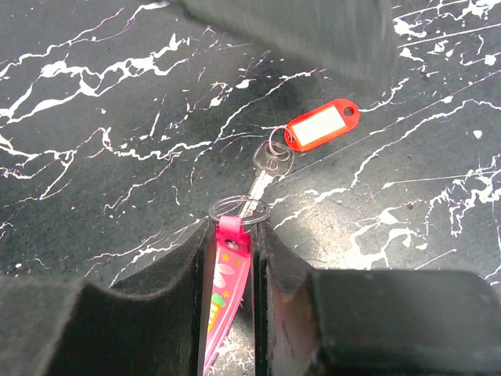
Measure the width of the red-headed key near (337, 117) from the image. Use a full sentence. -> Edge to edge, the red-headed key near (337, 117) spans 0.9 in.
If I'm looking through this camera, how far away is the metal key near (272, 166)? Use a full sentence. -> From where the picture was taken, the metal key near (272, 166) is about 7.6 in away.
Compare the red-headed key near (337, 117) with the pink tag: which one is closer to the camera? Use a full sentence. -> Comparing how far the red-headed key near (337, 117) and the pink tag are from the camera, the nearer is the pink tag.
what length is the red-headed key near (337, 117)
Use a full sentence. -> The object referred to as the red-headed key near (337, 117) is roughly 1.9 in long.
